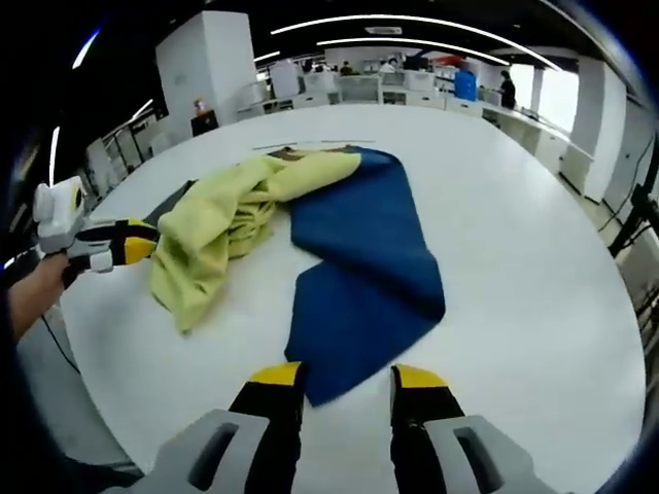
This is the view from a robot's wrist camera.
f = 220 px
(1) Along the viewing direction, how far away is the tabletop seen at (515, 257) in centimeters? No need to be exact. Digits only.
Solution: 16
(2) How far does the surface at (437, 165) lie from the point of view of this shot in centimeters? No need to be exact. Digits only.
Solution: 29
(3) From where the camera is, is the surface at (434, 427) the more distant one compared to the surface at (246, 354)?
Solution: no
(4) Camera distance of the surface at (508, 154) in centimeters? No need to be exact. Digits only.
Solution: 35
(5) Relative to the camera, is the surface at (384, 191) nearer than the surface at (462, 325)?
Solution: no
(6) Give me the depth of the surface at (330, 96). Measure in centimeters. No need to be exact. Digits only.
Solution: 174
